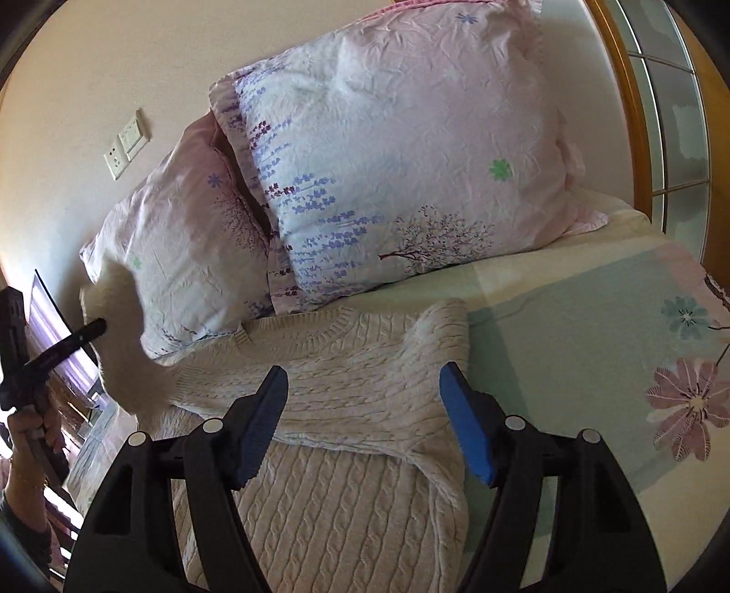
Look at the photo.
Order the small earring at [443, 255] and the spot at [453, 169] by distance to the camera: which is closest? small earring not visible
Distance of the spot at [525, 265] relative to the spot at [322, 359], in centimetres? Roughly is fine. Leave out the unit. 25
Camera-to-bed at [570, 346] range, in centimetres? Roughly is fine. Leave out the unit. 18
How far away does the spot at [336, 251] sit from the point where this was shot, in centimetres? Roughly is fine. Leave out the unit. 35
